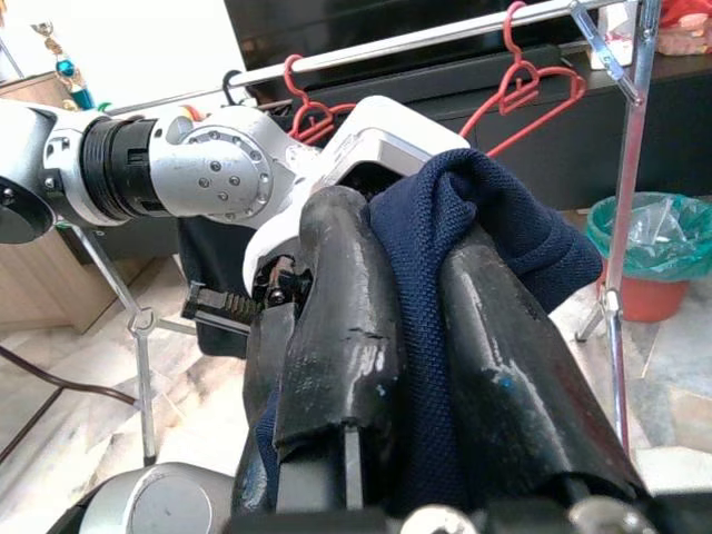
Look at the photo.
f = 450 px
<question>The clothes rack at x=445, y=36 is how far from the camera? Give it in mm. Number only.</question>
<answer>636</answer>
<question>Pixel x=681, y=363 is how far from the camera? Give it in mm. Number only.</question>
<answer>952</answer>
<question>Pixel x=488, y=280 is how far from the camera? Give it in mm. Number only.</question>
<answer>65</answer>
<question>Pixel x=89, y=514 is how far from the camera? Give it in mm. Number only.</question>
<answer>280</answer>
<question>Pixel x=162, y=442 is how far from the camera? Give it in mm. Number only.</question>
<answer>1174</answer>
<question>Pixel x=658, y=368 is how far from the camera? Give it in mm. Number only.</question>
<answer>956</answer>
<question>For pixel x=317, y=487 and pixel x=120, y=455, which is farther from the camera?</question>
<answer>pixel x=120, y=455</answer>
<question>how far between pixel x=89, y=514 and the clothes rack at x=445, y=36
Give it in mm. Number only.</question>
<answer>666</answer>
